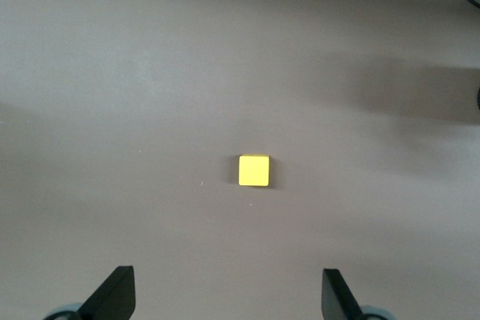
Guess how far the block located at (254, 171) is from the lens. A rough figure will do.
approx. 53 centimetres
So is the block located at (254, 171) left of the fingers, or right of them?
right
